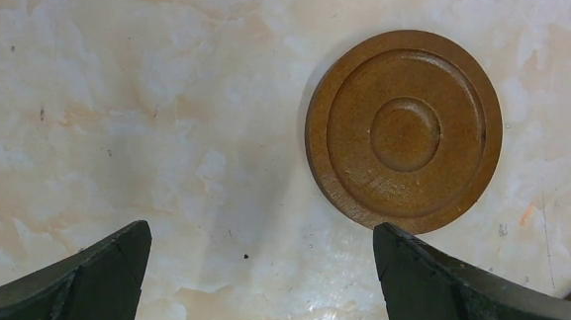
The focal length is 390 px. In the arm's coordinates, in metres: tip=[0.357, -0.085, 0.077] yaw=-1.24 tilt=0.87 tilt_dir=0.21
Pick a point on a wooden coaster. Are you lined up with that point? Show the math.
Wooden coaster: pixel (405, 125)
Spot straight below the gripper: (248, 217)
Gap right in the image: about 0.086 m
Gap up in the image: about 0.050 m
Image right, in the arm's axes = (cos(yaw), sin(yaw)) = (cos(-1.24), sin(-1.24)) = (0.325, -0.946)
Image up, in the arm's axes = (-sin(yaw), cos(yaw)) = (0.946, 0.325)
Move = gap right * image right + gap up * image up = 0.086 * (0.325, -0.946) + 0.050 * (0.946, 0.325) = (0.075, -0.065) m
New position = tip + move = (0.357, -0.085) + (0.075, -0.065) = (0.432, -0.150) m
Length of the move = sqrt(0.075^2 + (-0.065)^2) = 0.099 m
Lined up (within 0.02 m)? 0.099 >= 0.02, so no
